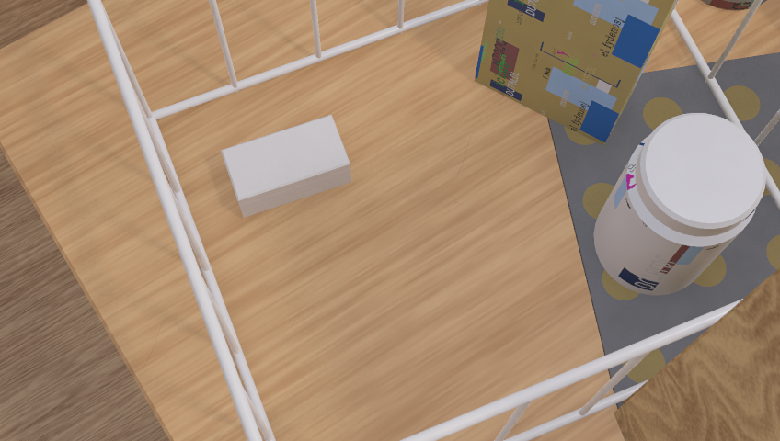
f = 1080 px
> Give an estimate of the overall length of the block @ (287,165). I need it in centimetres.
6.4
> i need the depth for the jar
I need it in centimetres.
49.7
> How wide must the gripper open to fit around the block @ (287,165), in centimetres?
3.9
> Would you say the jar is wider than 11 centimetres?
no
